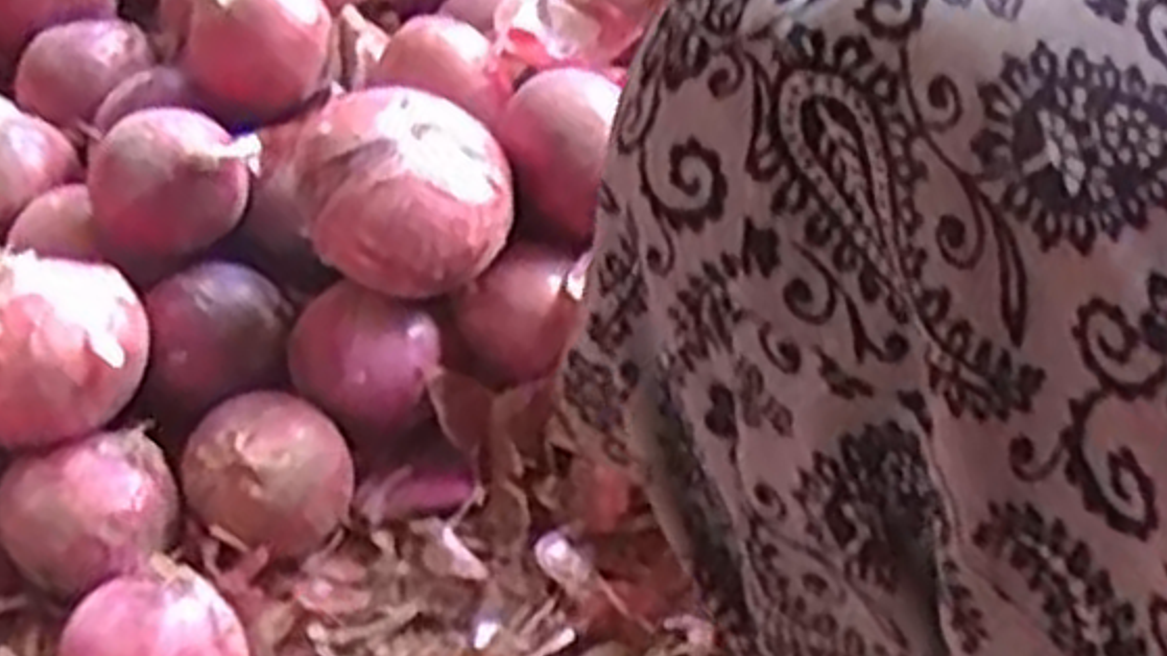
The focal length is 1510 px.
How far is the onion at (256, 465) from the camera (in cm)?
72.8
